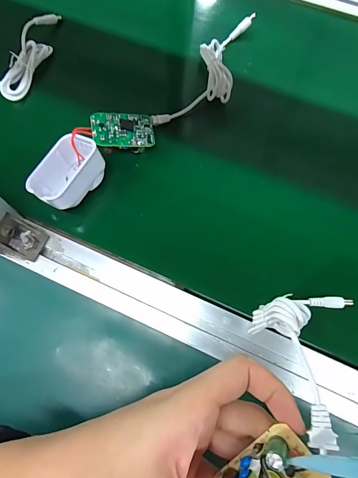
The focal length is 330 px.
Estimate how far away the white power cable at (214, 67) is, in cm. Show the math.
Edge pixels: (254, 13), (154, 125)
Real size ≈ 17.0 cm
Size in pixels = √((254 − 154)² + (125 − 13)²) = 150 px
Distance from the camera = focal length × real size ÷ size in pixels = 330 × 17.0 ÷ 150 = 37.4 cm
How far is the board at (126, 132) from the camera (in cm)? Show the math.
Edge pixels: (91, 129), (154, 134)
Real size ≈ 6.4 cm
Size in pixels = √((154 − 91)² + (134 − 129)²) = 63 px
Distance from the camera = focal length × real size ÷ size in pixels = 330 × 6.4 ÷ 63 = 33.5 cm
